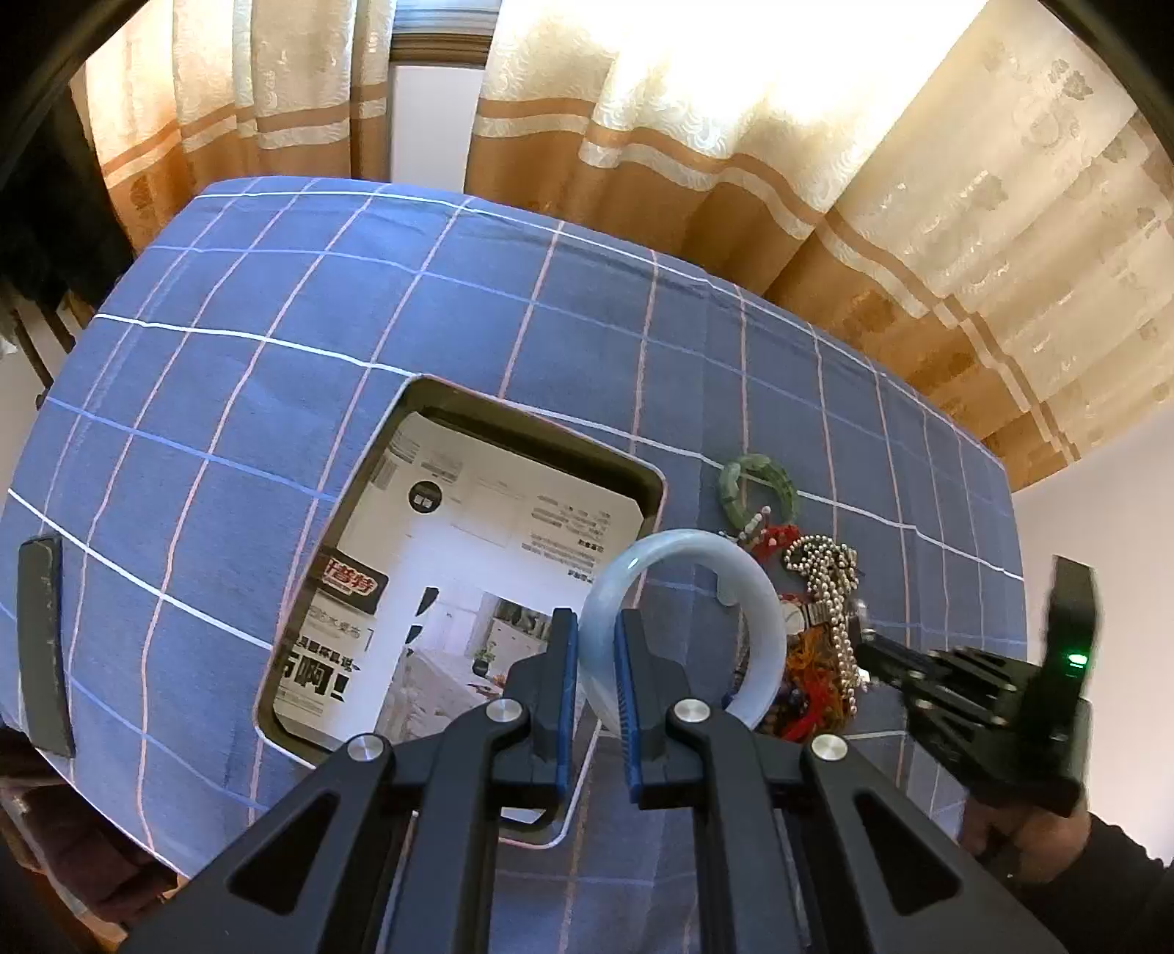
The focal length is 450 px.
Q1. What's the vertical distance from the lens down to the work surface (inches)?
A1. It's 9.6 inches up.

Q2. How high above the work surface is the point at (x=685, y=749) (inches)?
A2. Its height is 6.6 inches.

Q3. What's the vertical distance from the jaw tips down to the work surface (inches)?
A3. I'd estimate 4.5 inches.

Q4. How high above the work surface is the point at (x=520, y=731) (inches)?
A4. It's 6.2 inches up.

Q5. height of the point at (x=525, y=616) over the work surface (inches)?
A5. Its height is 0.0 inches.

